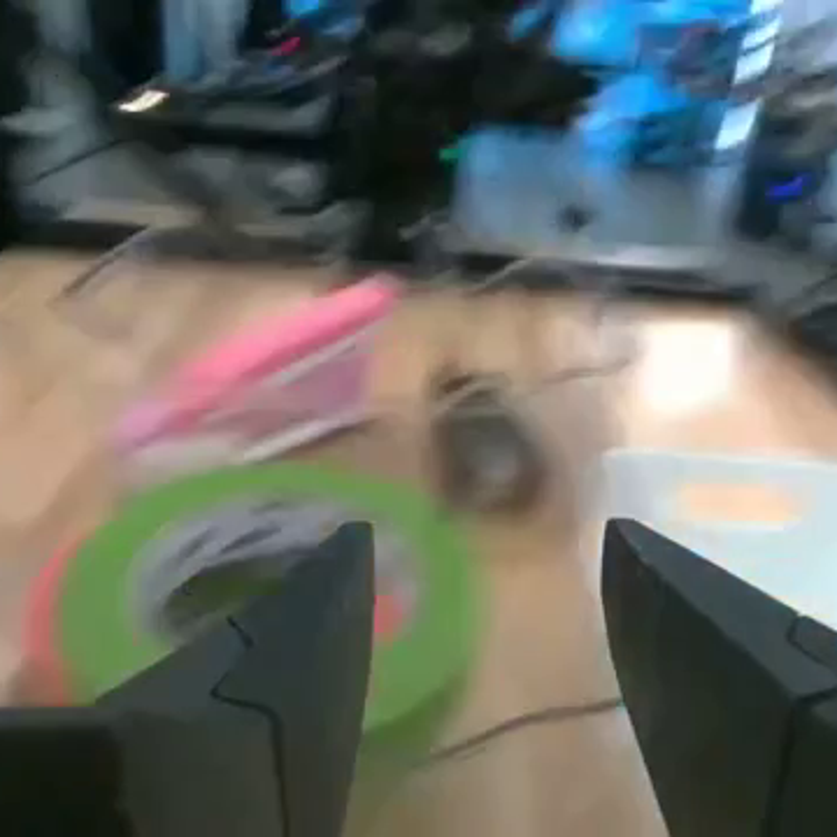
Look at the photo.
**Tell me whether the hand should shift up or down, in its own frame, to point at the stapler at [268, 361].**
down

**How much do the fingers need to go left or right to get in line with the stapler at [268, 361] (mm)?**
92 millimeters to the left

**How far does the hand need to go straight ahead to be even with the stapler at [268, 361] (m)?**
0.279 meters

